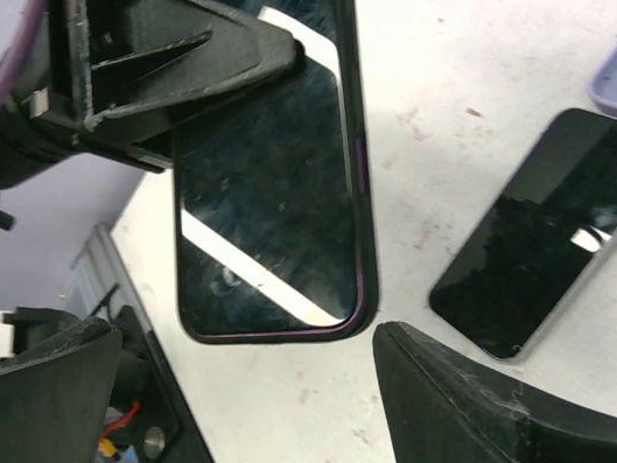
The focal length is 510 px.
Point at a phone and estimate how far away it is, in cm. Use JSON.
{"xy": [579, 188], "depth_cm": 27.8}
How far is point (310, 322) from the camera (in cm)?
15.3
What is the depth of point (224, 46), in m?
0.177
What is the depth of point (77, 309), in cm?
72.7
